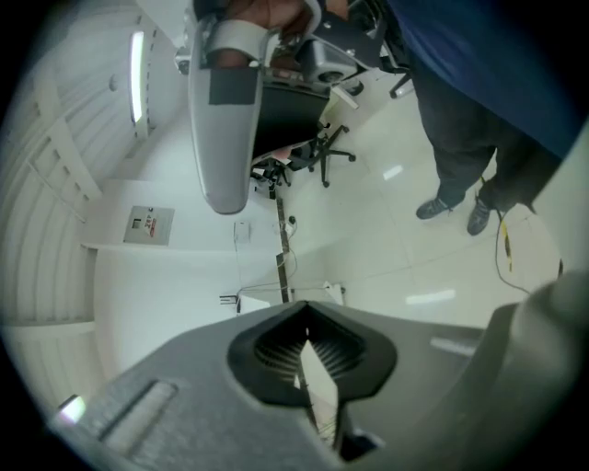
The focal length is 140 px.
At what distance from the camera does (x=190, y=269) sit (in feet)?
4.465

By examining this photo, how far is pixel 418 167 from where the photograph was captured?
2.196 ft

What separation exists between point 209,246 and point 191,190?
79.9 cm

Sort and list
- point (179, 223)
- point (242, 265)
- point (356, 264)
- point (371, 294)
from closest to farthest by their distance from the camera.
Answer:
1. point (371, 294)
2. point (356, 264)
3. point (179, 223)
4. point (242, 265)

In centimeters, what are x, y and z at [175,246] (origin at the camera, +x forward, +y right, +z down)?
(119.8, -132.3, 15.7)

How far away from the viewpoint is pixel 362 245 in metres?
1.033

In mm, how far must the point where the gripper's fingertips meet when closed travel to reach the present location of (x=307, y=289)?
1579

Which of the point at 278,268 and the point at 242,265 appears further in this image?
the point at 278,268

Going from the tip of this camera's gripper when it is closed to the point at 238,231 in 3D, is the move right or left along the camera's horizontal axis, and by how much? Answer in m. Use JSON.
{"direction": "left", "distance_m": 0.759}

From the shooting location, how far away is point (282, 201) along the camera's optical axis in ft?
7.254

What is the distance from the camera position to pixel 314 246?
1507mm

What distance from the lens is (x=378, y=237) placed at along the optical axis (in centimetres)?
92.1

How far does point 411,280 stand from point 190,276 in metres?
2.089

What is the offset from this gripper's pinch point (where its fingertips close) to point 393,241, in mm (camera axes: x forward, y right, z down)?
(722, 636, 8)

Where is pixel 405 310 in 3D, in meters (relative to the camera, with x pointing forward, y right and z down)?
(0.715, 0.713, 0.522)

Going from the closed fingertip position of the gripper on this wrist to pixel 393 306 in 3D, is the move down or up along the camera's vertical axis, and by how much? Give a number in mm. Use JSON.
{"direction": "down", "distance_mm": 467}

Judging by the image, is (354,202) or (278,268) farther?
(278,268)

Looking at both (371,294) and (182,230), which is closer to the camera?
(371,294)

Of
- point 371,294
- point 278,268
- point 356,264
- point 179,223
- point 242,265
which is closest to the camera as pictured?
point 371,294

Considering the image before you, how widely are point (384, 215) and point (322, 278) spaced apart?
85.0cm

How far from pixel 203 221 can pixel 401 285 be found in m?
2.013

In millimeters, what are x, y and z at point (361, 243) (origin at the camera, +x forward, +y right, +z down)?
(1040, 498, 86)

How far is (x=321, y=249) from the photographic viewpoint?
4.621 feet

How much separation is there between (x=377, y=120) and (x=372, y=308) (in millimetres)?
1508

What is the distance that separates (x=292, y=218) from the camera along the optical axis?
6.139 ft

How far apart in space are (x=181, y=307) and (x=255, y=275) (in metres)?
0.978

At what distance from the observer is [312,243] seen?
1.533m
